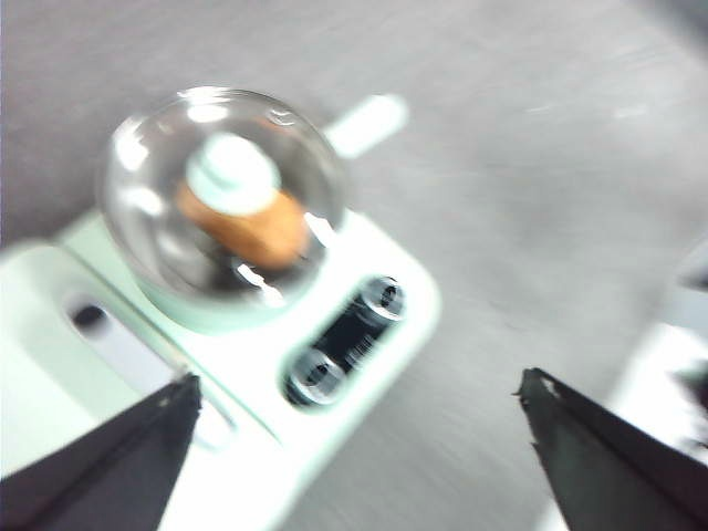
> Pixel (554, 270) vs pixel (674, 145), which is nearer the lens? Answer in a sentence.
From the camera's viewpoint, the closer of pixel (554, 270) and pixel (674, 145) is pixel (554, 270).
> camera to pixel (165, 135) distance pls
Answer in a sentence.
From where the picture was taken, pixel (165, 135) is about 33.3 cm away.
> Tell me the distance between the camera and pixel (680, 50). Tell me briefly.
Pixel (680, 50) appears at a camera distance of 68.1 cm.
> Relative to the camera, is pixel (581, 143) nearer than pixel (263, 448)? True or false?
false
> how far away is pixel (94, 474) from the camera in this shot
Tell me briefly.
The depth at pixel (94, 474) is 8.2 cm.
> Estimate the true distance between pixel (165, 135) and pixel (263, 448). Tell me briefly.
The distance of pixel (165, 135) from pixel (263, 448) is about 21.8 cm.
